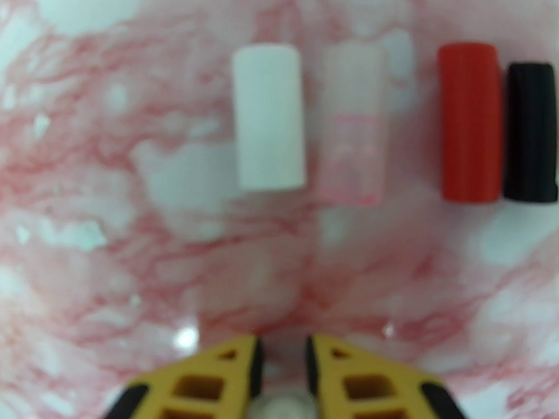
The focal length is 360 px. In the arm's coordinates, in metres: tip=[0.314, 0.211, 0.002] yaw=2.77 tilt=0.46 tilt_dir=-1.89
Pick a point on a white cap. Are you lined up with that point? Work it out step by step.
White cap: at (268, 118)
Where the gripper would land: (294, 349)
Error right in the picture: about -0.006 m
Error up in the picture: about 0.061 m
Picture right, in the arm's axes = (cos(yaw), sin(yaw)) = (cos(2.77), sin(2.77)) = (-0.932, 0.363)
Picture up, in the arm's axes = (-sin(yaw), cos(yaw)) = (-0.363, -0.932)
Move = error right * picture right + error up * picture up = -0.006 * (-0.932, 0.363) + 0.061 * (-0.363, -0.932) = (-0.017, -0.059) m
New position = tip + move = (0.314, 0.211) + (-0.017, -0.059) = (0.297, 0.152) m
Distance to move = sqrt((-0.017)^2 + (-0.059)^2) = 0.061 m
Lined up (within 0.02 m)? 0.061 >= 0.02, so no
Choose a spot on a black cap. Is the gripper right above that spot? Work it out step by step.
Black cap: at (531, 131)
Where the gripper would land: (294, 349)
Error right in the picture: about 0.061 m
Error up in the picture: about 0.060 m
Picture right, in the arm's axes = (cos(yaw), sin(yaw)) = (cos(2.77), sin(2.77)) = (-0.932, 0.363)
Picture up, in the arm's axes = (-sin(yaw), cos(yaw)) = (-0.363, -0.932)
Move = error right * picture right + error up * picture up = 0.061 * (-0.932, 0.363) + 0.060 * (-0.363, -0.932) = (-0.079, -0.034) m
New position = tip + move = (0.314, 0.211) + (-0.079, -0.034) = (0.235, 0.177) m
Distance to move = sqrt((-0.079)^2 + (-0.034)^2) = 0.086 m
Lined up (within 0.02 m)? 0.086 >= 0.02, so no
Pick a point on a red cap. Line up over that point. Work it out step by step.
Red cap: at (468, 120)
Where the gripper would land: (294, 349)
Error right in the picture: about 0.040 m
Error up in the picture: about 0.062 m
Picture right, in the arm's axes = (cos(yaw), sin(yaw)) = (cos(2.77), sin(2.77)) = (-0.932, 0.363)
Picture up, in the arm's axes = (-sin(yaw), cos(yaw)) = (-0.363, -0.932)
Move = error right * picture right + error up * picture up = 0.040 * (-0.932, 0.363) + 0.062 * (-0.363, -0.932) = (-0.060, -0.043) m
New position = tip + move = (0.314, 0.211) + (-0.060, -0.043) = (0.254, 0.168) m
Distance to move = sqrt((-0.060)^2 + (-0.043)^2) = 0.074 m
Lined up to begin with (within 0.02 m)? 0.074 >= 0.02, so no
